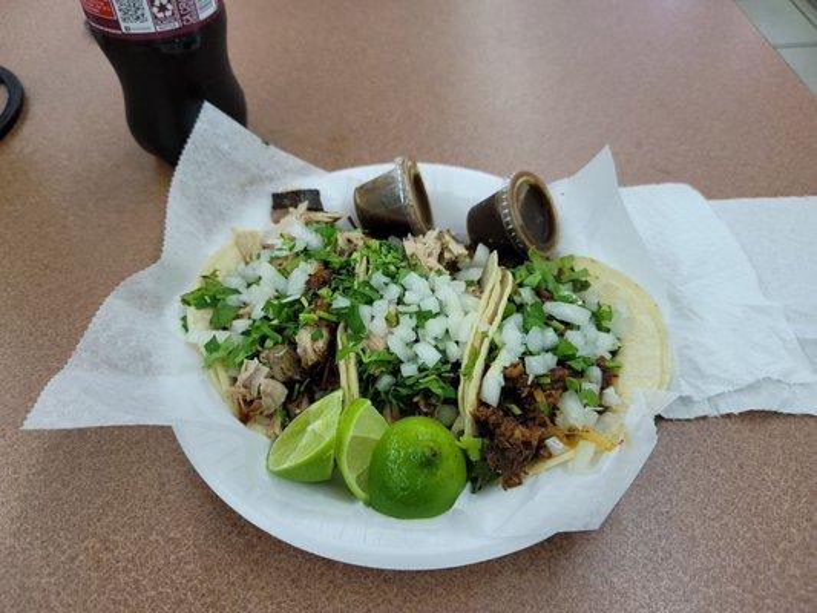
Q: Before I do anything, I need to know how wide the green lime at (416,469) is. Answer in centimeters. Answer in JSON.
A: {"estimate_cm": 4.5}
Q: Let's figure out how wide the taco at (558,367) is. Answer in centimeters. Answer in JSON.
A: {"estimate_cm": 8.1}
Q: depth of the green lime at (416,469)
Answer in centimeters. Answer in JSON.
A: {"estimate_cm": 40.0}
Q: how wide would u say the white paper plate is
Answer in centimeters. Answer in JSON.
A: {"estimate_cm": 18.5}
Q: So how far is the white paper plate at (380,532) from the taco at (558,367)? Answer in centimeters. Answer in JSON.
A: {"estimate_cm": 12.6}
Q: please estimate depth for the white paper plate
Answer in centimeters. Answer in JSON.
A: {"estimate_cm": 41.2}
